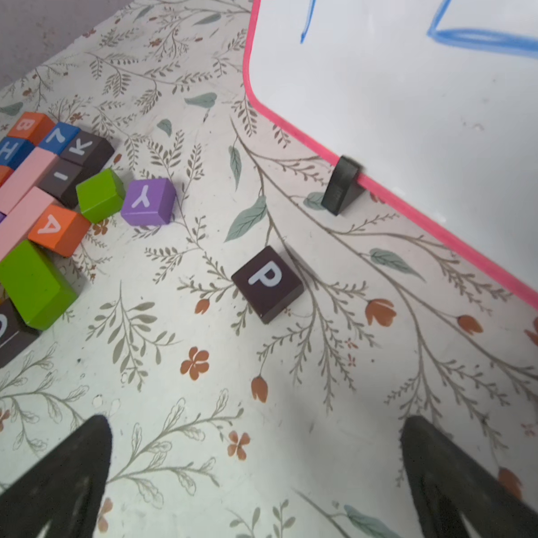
### Tell the distance of the fingers tips to the block @ (58, 227). Answer in mm.
203

